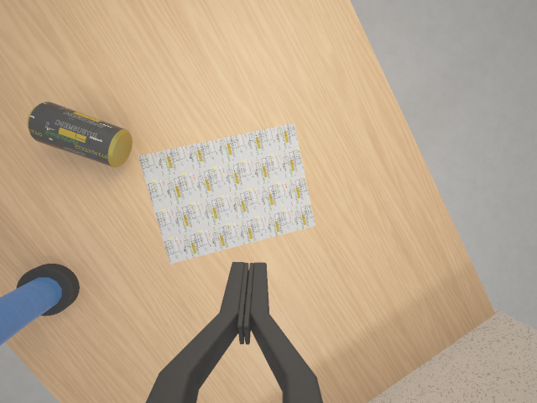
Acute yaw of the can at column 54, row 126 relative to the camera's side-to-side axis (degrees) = 20
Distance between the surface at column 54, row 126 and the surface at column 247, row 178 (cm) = 30
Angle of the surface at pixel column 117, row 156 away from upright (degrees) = 0
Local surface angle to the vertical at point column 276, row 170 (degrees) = 90
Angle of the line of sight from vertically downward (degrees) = 10
